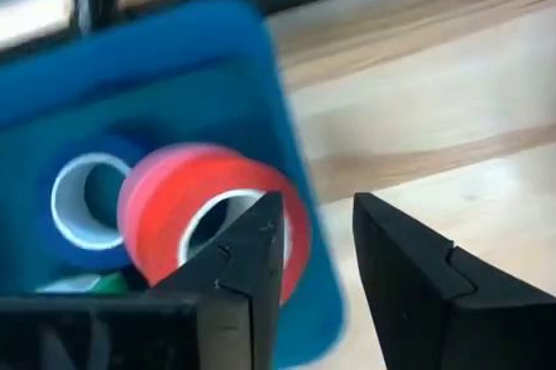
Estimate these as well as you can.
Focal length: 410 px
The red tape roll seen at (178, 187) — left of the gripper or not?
yep
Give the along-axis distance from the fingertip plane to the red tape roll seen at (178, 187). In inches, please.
1in
